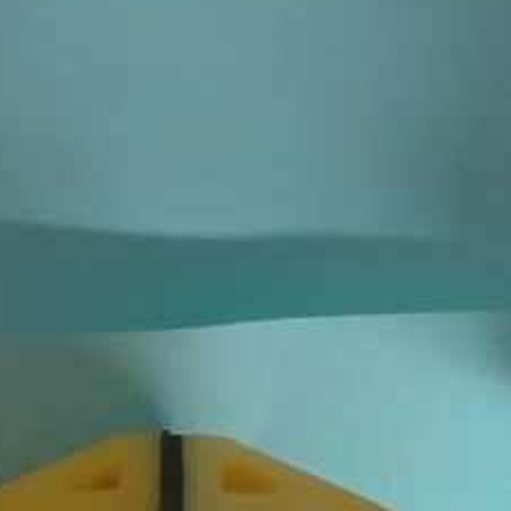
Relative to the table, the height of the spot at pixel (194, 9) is 0.000 metres.
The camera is 0.108 metres above the table.
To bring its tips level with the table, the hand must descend 0.024 metres.
